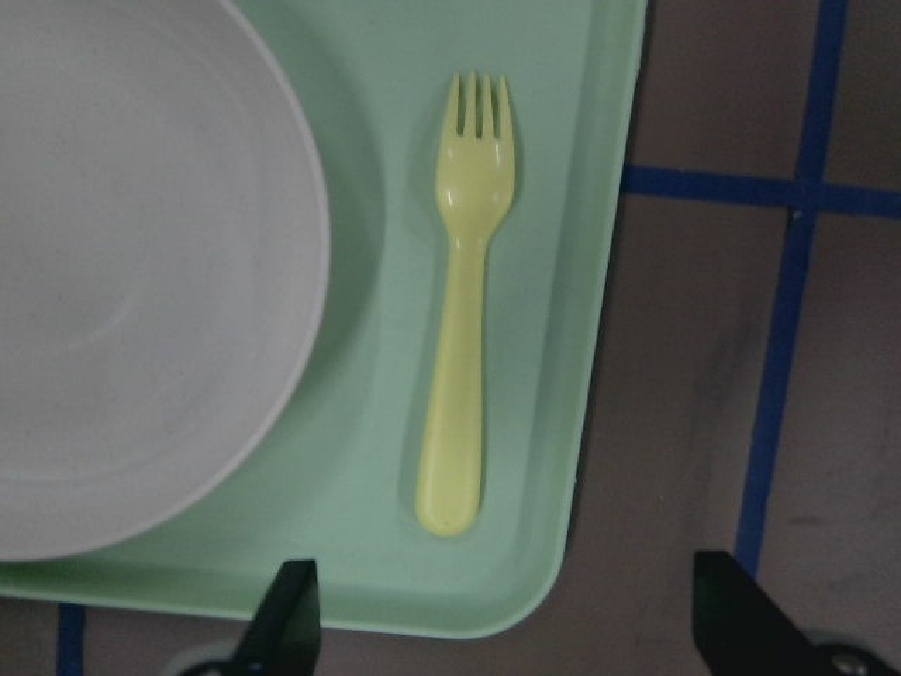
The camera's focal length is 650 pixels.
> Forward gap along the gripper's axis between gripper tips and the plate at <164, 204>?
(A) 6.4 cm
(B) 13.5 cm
A
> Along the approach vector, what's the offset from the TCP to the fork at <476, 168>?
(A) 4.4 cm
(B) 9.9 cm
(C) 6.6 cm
C
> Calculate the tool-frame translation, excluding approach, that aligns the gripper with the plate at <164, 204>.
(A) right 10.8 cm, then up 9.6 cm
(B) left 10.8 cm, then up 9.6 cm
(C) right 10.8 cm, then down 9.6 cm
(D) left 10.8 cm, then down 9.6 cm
B
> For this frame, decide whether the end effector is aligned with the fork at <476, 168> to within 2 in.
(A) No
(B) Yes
A
